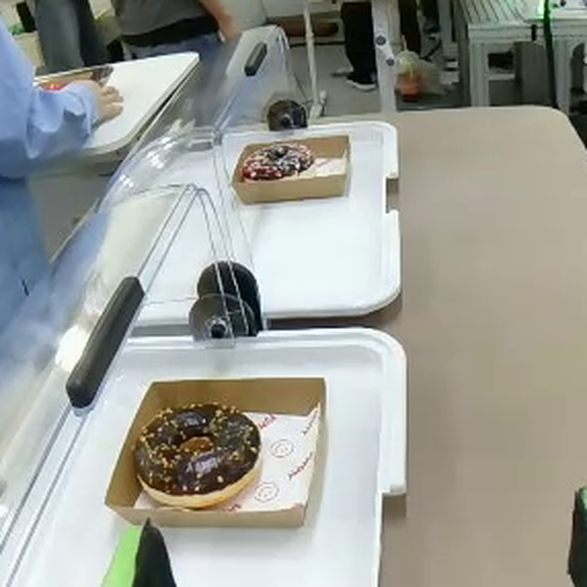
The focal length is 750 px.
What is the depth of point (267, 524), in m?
0.48
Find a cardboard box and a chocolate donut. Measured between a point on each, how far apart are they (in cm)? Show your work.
Cardboard box: at (288, 397), depth ≈ 57.0 cm
Chocolate donut: at (196, 454), depth ≈ 52.0 cm
Gap across the image ≈ 7.4 cm
Depth gap = 57.0 - 52.0 = 5.0 cm
Distance = √(gap across the image² + depth gap²) = √(7.4² + 5.0²) = 8.9 cm
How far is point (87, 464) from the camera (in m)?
0.55
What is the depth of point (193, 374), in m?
0.61
